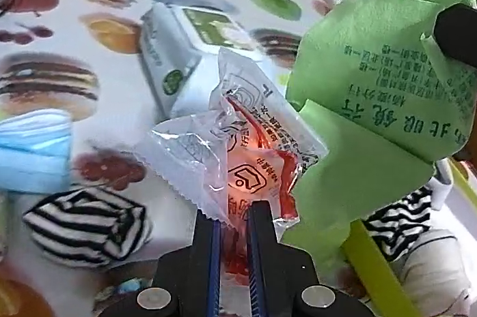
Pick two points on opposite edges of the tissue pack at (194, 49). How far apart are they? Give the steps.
Physical size ≈ 9.6 cm
Edges: (147, 70), (244, 29)
Size in pixels = √((244 - 147)² + (70 - 29)²) = 105 px
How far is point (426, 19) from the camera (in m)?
0.137
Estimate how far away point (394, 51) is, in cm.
14.6
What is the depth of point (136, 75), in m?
0.391
